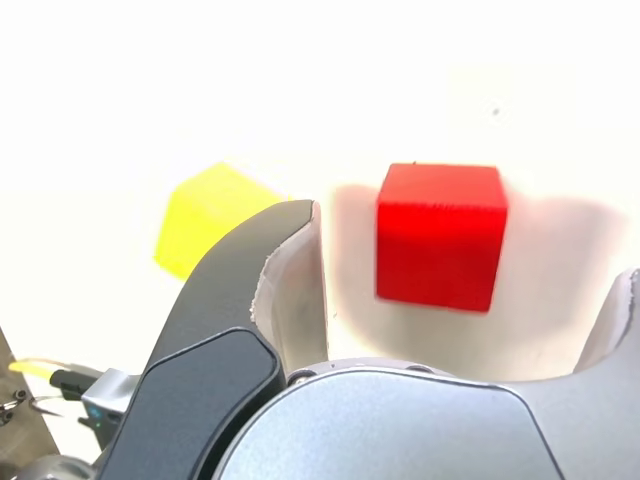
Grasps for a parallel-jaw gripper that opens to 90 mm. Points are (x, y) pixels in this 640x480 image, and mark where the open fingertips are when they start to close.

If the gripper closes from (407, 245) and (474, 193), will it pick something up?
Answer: No

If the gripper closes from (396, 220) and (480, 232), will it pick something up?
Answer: No

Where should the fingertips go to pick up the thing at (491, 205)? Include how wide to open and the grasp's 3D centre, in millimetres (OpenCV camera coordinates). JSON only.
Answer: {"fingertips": [[359, 214], [526, 228]], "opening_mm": 64, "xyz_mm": [48, -8, 154]}

